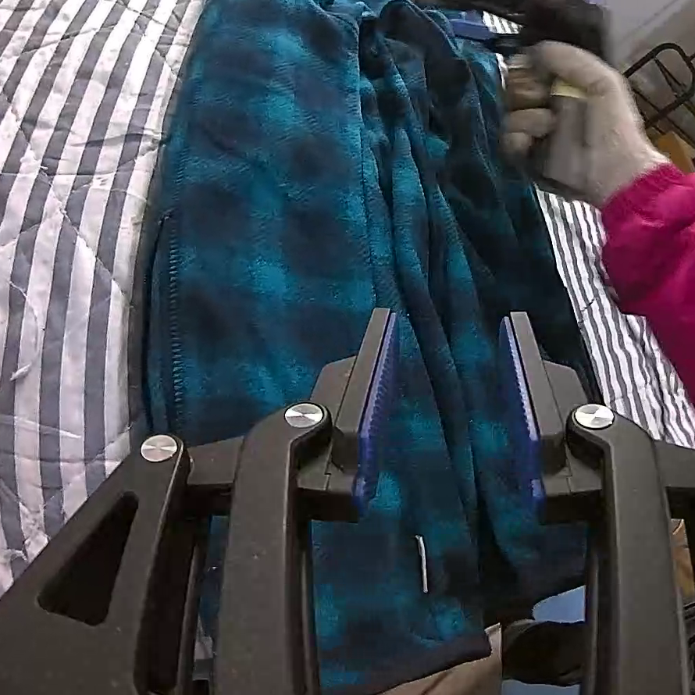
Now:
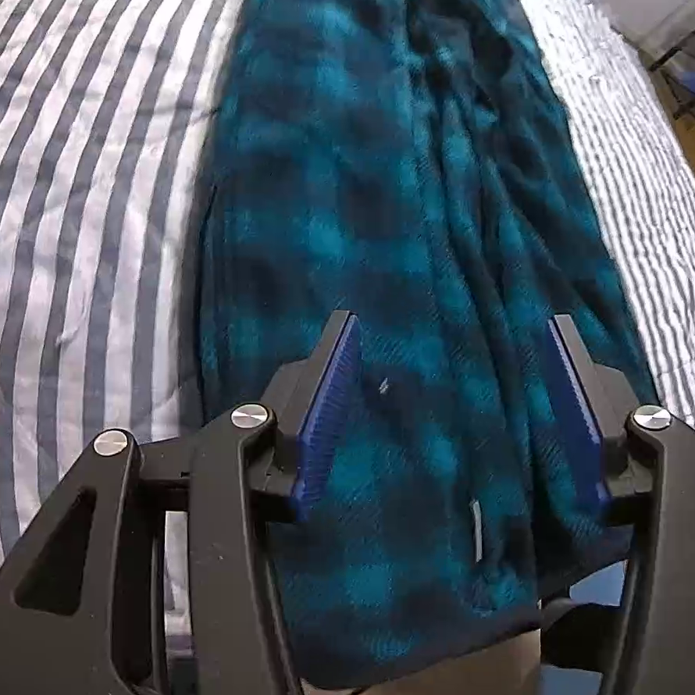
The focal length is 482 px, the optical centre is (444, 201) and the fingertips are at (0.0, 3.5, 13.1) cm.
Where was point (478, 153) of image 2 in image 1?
[427, 185]
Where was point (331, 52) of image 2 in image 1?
[282, 79]
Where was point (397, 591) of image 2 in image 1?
[344, 623]
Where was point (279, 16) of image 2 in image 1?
[231, 40]
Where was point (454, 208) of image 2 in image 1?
[400, 243]
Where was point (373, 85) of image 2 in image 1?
[324, 114]
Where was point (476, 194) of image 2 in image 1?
[424, 228]
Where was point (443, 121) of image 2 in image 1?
[393, 151]
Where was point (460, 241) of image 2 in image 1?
[406, 277]
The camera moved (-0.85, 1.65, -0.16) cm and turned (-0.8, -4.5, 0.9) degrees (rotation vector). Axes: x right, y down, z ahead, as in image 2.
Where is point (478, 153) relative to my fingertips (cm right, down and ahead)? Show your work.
Same point in image 1: (427, 185)
Lens distortion: small
With the camera's turn undone = (427, 185) rotated by (0.8, 4.5, -0.9) degrees = (465, 178)
Disparity in y = 178 - 153 = 25 px
Pixels from centre = 178 - 201 = -23 px
Depth = (focal length * move down - pixels from centre * move ahead) / disparity = (482 * 1.65 - (-23) * (-0.16)) / 25 = (795.3 - 3.68) / 25 = 791.62 / 25 = 31.7 cm
Right of the camera = (x - centre x) * depth / focal length = (478 - 444) * 31.7 / 482 = 2.2 cm
Down from the camera = (y - centre y) * depth / focal length = (153 - 201) * 31.7 / 482 = -3.2 cm
From the fingertips = (right, down, depth) - fingertips = (2.2, -3.2, 31.7) - (0.0, 3.5, 13.1) = (2.2, -6.7, 18.6) cm
Between the fingers? no
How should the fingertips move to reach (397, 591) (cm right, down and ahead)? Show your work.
Same point in image 1: (344, 623)
Lens distortion: too large to triangulate
Estimated depth: about 14.4 cm
Right of the camera: about -1.9 cm
Down from the camera: about 15.5 cm
From the fingertips = (right, down, depth) - fingertips = (-1.9, 15.5, 14.4) - (0.0, 3.5, 13.1) = (-1.9, 12.0, 1.3) cm
Between the fingers? no
